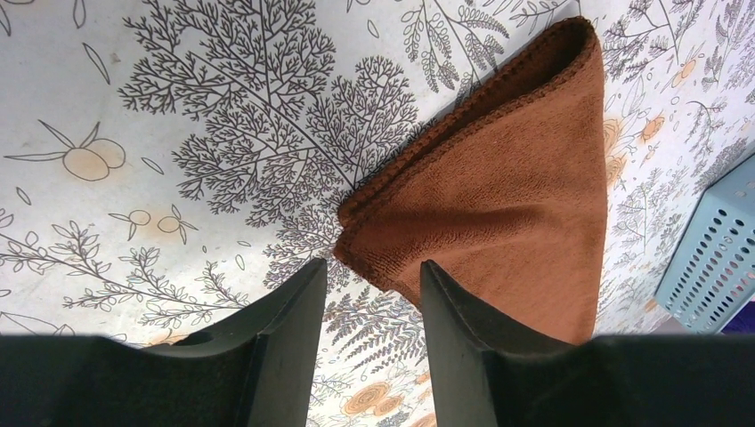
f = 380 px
Seen from the wrist camera, the rust-brown towel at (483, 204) is offset from the fingertips by 5 centimeters to the right.
Relative to the camera, the rust-brown towel sits at a depth of 19 centimeters.
